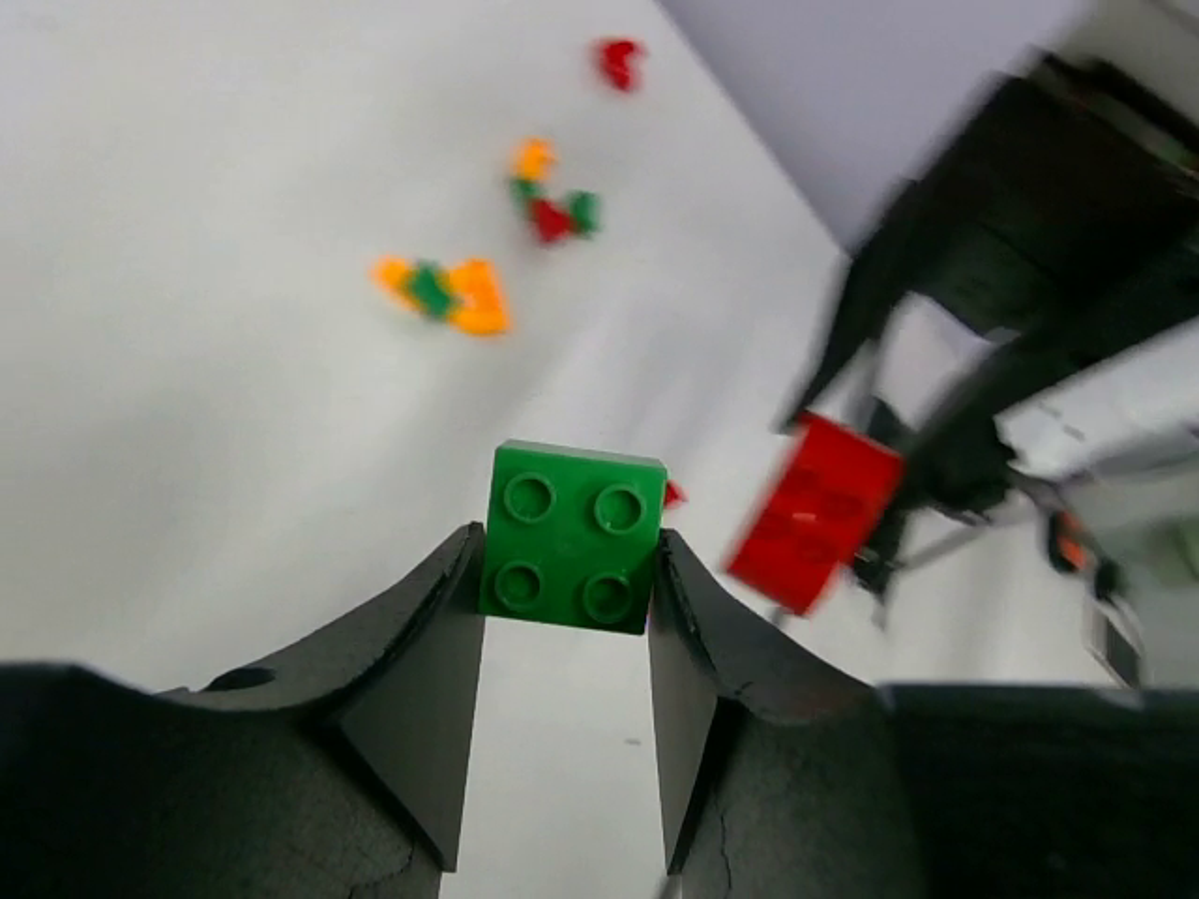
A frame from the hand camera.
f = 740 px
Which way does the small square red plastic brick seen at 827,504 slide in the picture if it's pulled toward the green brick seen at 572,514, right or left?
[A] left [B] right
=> A
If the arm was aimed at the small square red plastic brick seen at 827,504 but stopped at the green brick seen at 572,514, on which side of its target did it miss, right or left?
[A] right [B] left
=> B
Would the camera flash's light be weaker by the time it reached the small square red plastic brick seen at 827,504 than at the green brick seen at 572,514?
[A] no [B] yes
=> B
